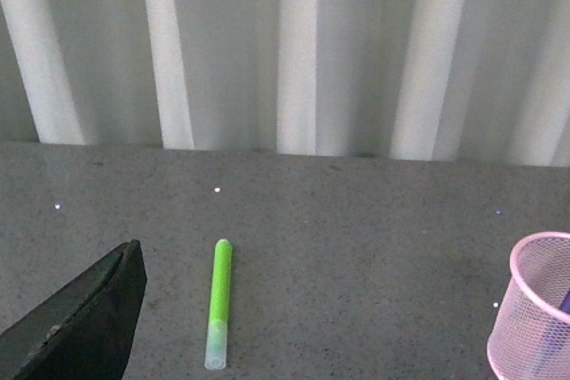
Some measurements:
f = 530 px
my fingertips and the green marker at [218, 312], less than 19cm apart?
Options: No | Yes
No
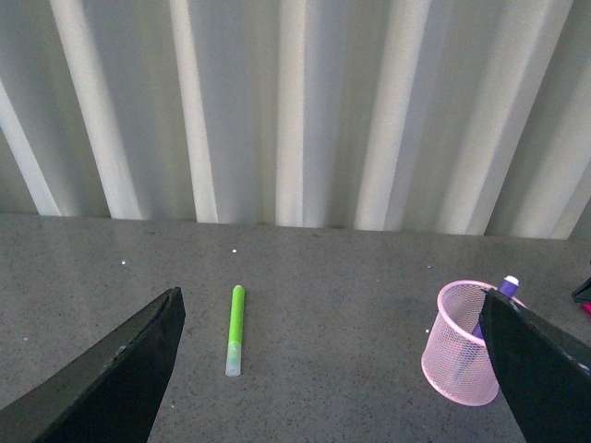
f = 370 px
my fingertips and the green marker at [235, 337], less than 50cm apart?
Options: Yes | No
Yes
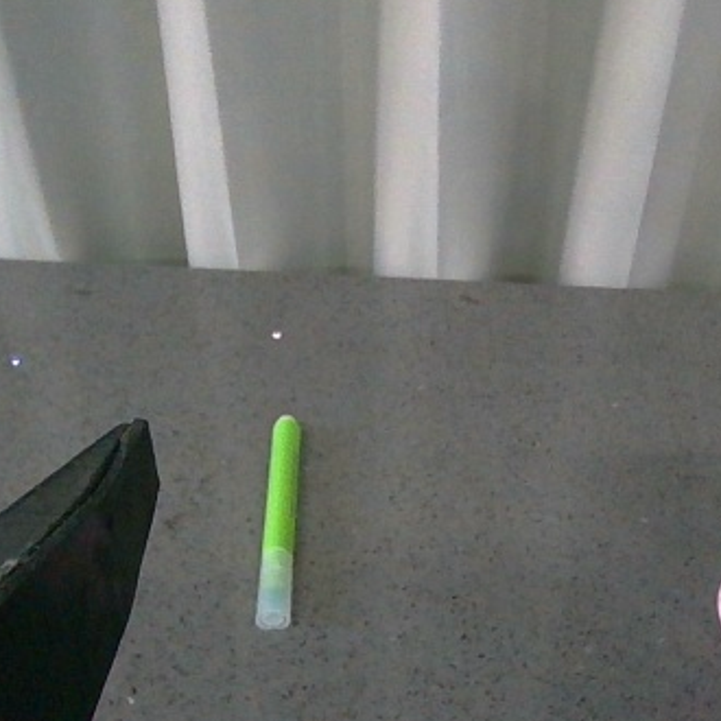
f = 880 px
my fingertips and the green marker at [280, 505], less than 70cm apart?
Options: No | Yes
Yes
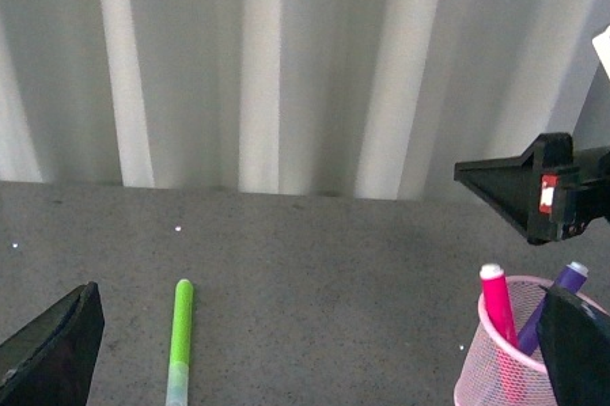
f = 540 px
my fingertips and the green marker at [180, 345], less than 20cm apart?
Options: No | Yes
No
